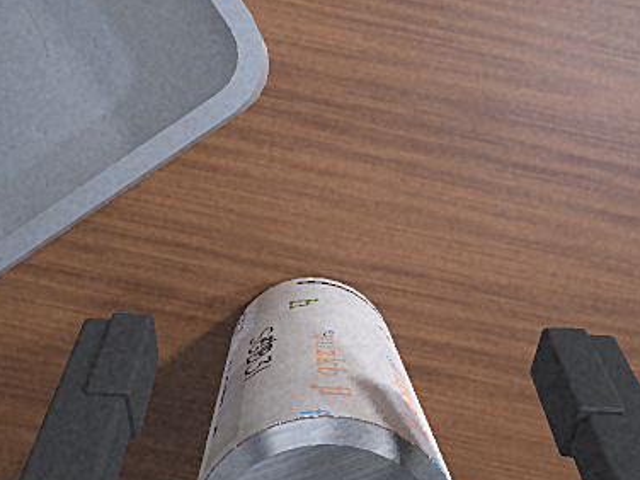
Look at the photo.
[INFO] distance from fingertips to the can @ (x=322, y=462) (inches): 1.2
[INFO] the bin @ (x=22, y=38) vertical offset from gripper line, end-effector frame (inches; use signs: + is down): -0.5
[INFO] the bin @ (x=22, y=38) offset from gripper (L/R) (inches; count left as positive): +4.7
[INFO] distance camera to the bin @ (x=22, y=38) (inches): 9.9
